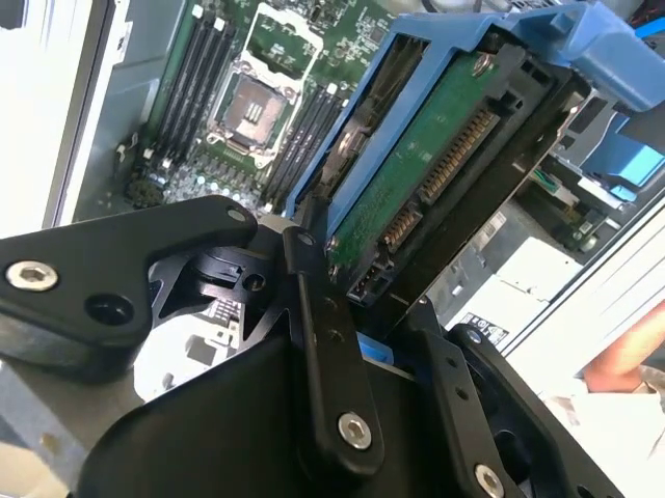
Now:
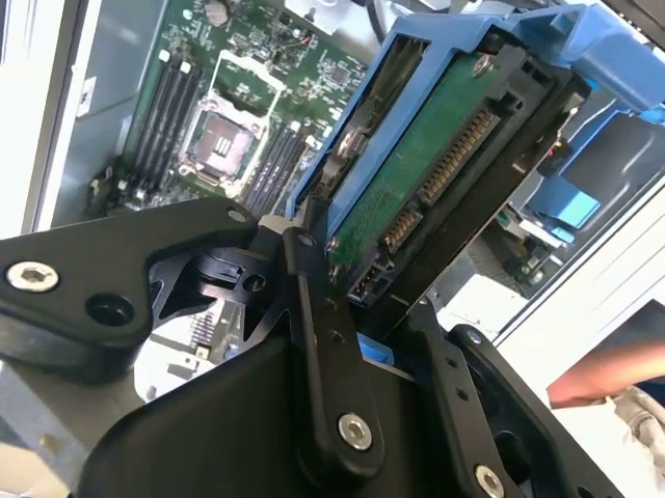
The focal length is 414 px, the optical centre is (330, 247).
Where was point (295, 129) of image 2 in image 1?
[332, 92]
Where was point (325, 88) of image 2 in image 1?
[363, 49]
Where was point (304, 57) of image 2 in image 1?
[343, 15]
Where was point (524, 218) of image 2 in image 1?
[583, 176]
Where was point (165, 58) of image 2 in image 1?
[198, 14]
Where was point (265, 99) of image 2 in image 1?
[300, 61]
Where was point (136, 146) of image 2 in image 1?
[163, 112]
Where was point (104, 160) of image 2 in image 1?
[130, 125]
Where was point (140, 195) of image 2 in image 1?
[166, 165]
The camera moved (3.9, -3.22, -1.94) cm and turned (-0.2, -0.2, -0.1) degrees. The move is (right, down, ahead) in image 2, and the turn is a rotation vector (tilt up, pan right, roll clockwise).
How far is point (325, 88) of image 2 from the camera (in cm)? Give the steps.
Match in image 1: (363, 49)
Lens distortion: small
With the camera's turn undone = (363, 49) rotated by (0.2, 0.2, 0.1) degrees = (365, 47)
Disparity in y = 47 - 88 = -41 px
Pixels from centre = 47 - 247 = -200 px
Depth = (focal length · move down - pixels from centre · move ahead) / disparity = (414 · (-3.22) - (-200) · (-1.94)) / (-41) = (-1333.08 - 388) / (-41) = -1721.08 / (-41) = 42.0 cm
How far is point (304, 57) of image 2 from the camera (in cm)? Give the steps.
Match in image 1: (343, 15)
Lens distortion: small
With the camera's turn undone = (343, 15) rotated by (0.2, 0.2, 0.1) degrees = (345, 13)
Disparity in y = 13 - 57 = -44 px
Pixels from centre = 13 - 247 = -234 px
Depth = (focal length · move down - pixels from centre · move ahead) / disparity = (414 · (-3.22) - (-234) · (-1.94)) / (-44) = (-1333.08 - 453.96) / (-44) = -1787.04 / (-44) = 40.6 cm
